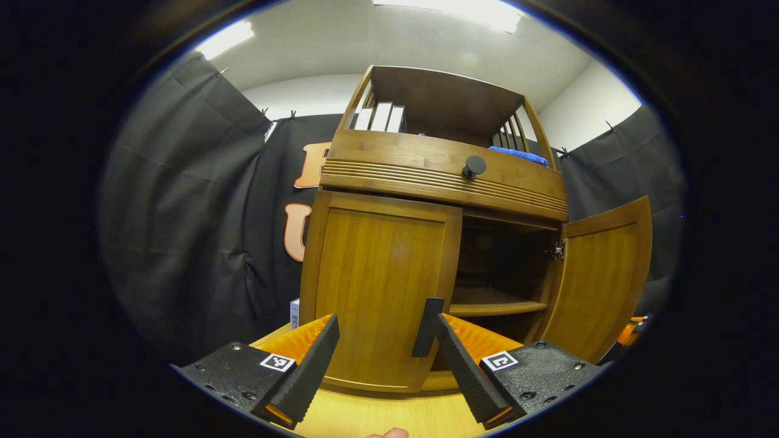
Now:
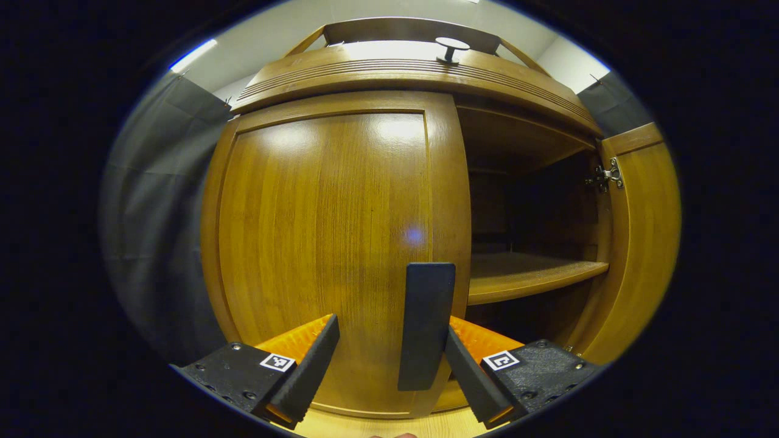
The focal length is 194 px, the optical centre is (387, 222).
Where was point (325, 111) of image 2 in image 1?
[393, 212]
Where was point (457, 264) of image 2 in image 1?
[445, 299]
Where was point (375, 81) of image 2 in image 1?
[423, 195]
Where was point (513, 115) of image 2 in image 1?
[497, 217]
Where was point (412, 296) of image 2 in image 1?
[425, 309]
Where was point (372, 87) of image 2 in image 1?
[420, 198]
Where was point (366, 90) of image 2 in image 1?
[416, 199]
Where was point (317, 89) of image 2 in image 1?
[388, 192]
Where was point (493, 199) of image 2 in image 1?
[482, 247]
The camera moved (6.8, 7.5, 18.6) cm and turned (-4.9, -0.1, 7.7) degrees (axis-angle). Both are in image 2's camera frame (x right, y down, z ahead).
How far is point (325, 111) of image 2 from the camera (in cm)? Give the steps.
Match in image 1: (393, 212)
Lens distortion: too large to triangulate
Estimated depth ≈ 15.8 cm
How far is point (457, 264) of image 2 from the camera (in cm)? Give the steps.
Match in image 1: (445, 299)
Lens distortion: too large to triangulate
Estimated depth ≈ 14.6 cm
